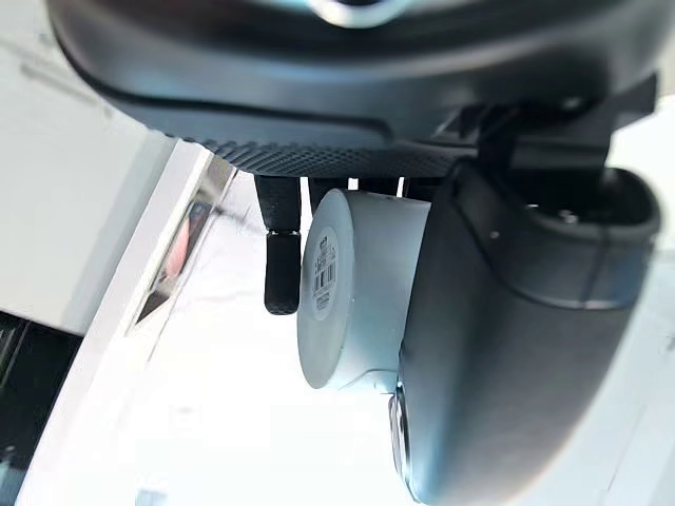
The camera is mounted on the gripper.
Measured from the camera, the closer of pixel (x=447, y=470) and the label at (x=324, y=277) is pixel (x=447, y=470).
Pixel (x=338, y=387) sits 3 inches from the camera.
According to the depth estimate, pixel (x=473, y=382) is 2 inches from the camera.
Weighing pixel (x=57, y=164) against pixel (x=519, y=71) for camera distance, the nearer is pixel (x=519, y=71).
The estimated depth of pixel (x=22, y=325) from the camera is 21 inches.
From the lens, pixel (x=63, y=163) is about 20 inches away.
